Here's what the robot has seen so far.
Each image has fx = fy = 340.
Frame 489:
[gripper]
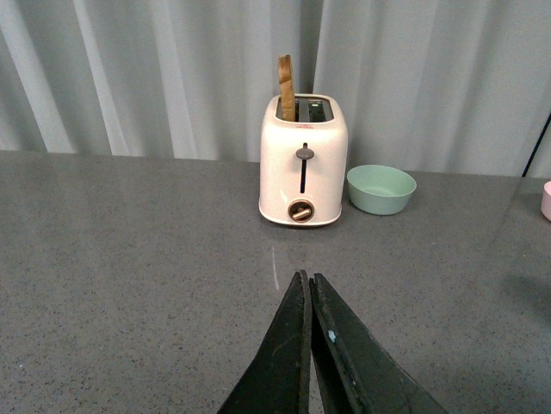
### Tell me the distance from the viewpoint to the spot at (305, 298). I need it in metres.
The camera is 0.084m from the spot at (305, 298).

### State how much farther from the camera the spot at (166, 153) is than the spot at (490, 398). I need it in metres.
Approximately 0.476m.

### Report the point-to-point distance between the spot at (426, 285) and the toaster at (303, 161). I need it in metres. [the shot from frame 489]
Around 0.232m, point to point.

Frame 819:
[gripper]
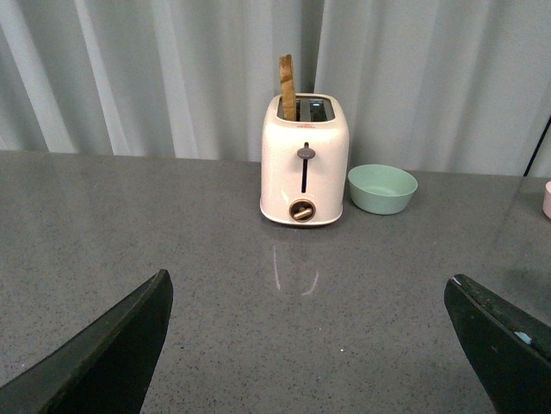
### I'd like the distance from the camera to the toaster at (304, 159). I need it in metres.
Somewhere near 0.472m.

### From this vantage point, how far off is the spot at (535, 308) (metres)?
Approximately 0.420m.

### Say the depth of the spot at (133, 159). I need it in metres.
The depth is 0.781m.

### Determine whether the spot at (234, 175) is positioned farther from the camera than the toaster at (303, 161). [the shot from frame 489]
Yes

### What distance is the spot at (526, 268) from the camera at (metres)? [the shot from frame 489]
About 0.485m from the camera.

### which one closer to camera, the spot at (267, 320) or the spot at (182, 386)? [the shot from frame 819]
The spot at (182, 386), by the look of it.

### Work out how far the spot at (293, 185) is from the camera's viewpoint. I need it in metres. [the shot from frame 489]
The depth is 0.500m.

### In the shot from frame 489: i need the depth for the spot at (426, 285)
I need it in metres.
0.453m from the camera.

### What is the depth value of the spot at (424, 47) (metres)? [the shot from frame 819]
About 0.602m.

